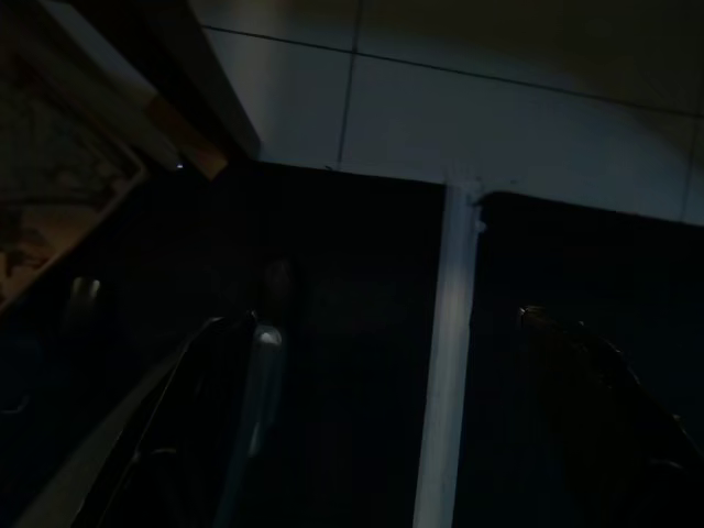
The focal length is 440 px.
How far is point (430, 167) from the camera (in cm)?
67.6
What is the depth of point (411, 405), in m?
0.649
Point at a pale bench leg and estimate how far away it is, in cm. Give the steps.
Position in the image: (442, 363)
Edge pixels: (430, 352), (466, 356)
Size in the image = √((466 − 430)² + (356 − 352)²) = 36 px
Real size ≈ 5.4 cm
Depth = focal length × real size ÷ size in the image = 440 × 5.4 ÷ 36 = 66.0 cm
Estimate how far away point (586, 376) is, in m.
0.079
